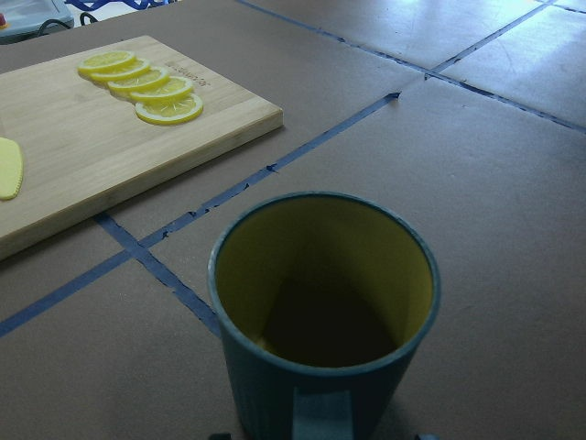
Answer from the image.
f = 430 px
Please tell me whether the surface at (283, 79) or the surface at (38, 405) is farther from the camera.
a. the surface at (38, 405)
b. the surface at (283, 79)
b
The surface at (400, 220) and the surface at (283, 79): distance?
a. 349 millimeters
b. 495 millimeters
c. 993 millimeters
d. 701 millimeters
a
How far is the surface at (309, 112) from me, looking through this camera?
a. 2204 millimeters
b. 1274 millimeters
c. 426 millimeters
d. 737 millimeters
c
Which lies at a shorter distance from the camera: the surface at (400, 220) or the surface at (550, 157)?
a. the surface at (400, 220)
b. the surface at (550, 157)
a
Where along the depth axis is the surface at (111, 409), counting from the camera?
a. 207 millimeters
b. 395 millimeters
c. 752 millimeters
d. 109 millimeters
a
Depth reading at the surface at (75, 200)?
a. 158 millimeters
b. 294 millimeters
b
